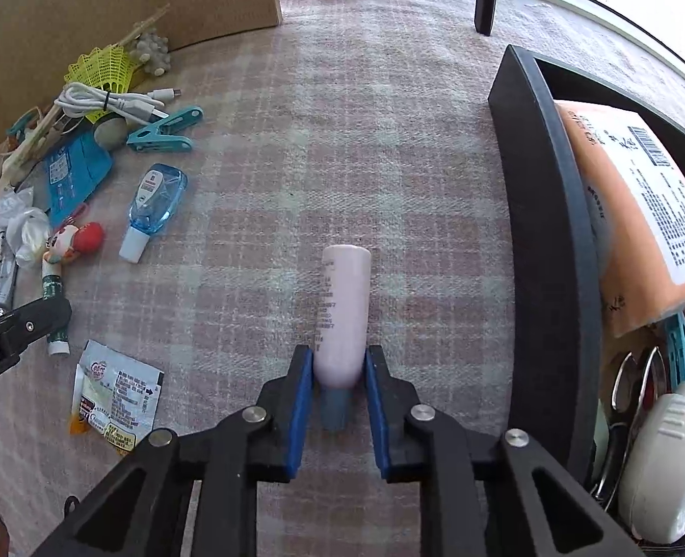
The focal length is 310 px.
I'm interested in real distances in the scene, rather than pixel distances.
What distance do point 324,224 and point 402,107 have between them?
86mm

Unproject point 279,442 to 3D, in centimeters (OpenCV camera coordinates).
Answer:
(-1.6, 4.2, 7.2)

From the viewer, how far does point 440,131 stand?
0.154m

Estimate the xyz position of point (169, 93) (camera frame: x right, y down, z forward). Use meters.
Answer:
(-0.121, -0.129, 0.167)

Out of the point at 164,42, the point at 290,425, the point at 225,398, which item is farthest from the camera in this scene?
the point at 164,42

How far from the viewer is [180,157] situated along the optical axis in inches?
6.30

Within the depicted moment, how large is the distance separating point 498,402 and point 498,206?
0.094 meters

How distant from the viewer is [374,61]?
171mm

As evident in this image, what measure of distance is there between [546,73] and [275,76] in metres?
0.167

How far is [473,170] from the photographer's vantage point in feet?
0.483

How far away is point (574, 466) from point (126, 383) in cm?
19.6

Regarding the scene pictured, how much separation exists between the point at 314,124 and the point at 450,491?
172 millimetres

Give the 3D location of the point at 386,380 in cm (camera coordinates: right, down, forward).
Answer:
(1.4, 3.3, 9.9)

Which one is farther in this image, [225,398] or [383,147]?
[383,147]

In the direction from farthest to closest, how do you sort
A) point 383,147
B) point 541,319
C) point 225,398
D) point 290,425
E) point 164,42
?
point 164,42 → point 383,147 → point 225,398 → point 541,319 → point 290,425

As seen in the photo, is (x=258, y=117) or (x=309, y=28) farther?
(x=309, y=28)

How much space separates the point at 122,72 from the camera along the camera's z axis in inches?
5.89

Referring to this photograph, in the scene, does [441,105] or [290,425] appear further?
[441,105]

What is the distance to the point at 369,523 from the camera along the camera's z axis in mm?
110

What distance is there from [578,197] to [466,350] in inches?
3.11

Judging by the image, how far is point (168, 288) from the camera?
0.462 ft

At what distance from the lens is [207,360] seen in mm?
131

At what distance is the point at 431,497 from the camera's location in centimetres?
5.3
